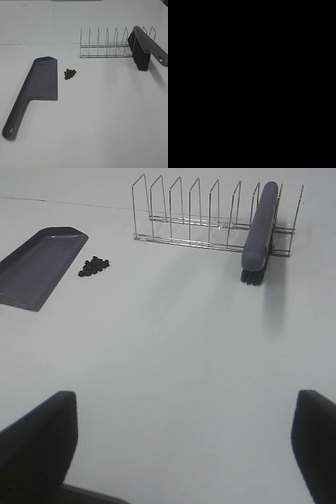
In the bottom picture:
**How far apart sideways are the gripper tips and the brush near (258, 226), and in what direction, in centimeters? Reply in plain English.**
Looks like 10.9 centimeters to the right.

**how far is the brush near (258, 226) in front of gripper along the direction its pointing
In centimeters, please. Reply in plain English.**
I'd say 39.4 centimeters.

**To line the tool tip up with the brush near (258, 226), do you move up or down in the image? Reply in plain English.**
Looks like up.

